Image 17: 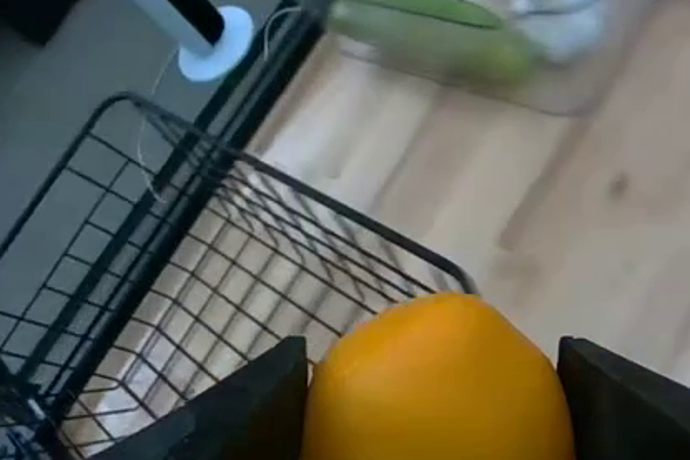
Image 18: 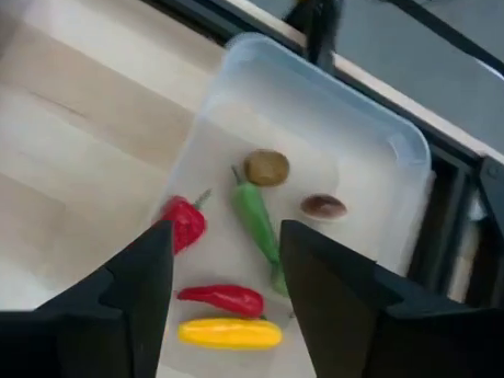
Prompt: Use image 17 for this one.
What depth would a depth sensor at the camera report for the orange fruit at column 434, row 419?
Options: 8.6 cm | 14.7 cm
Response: 8.6 cm

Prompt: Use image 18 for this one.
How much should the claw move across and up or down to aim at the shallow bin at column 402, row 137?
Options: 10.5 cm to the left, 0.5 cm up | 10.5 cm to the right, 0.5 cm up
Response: 10.5 cm to the right, 0.5 cm up

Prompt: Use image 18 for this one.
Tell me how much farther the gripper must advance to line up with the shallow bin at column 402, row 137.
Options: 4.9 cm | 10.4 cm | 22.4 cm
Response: 10.4 cm

